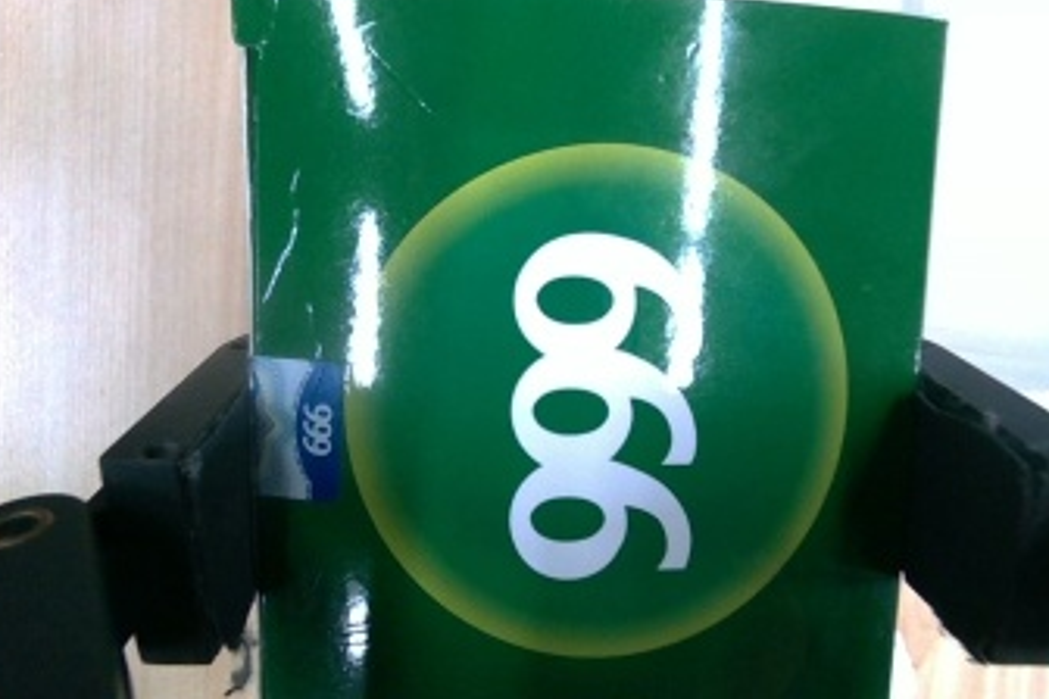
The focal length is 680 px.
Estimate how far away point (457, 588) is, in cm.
6.8
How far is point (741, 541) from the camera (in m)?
0.069
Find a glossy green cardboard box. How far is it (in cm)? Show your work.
Pixel: (594, 182)
Edge pixels: (254, 341), (916, 341)
Span in pixels = 916 − 254 = 662 px
Actual span ≈ 6.7 cm
Depth = focal length × actual span / span in pixels = 680 × 6.7 / 662 = 6.9 cm
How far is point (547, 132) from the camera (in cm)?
6.4
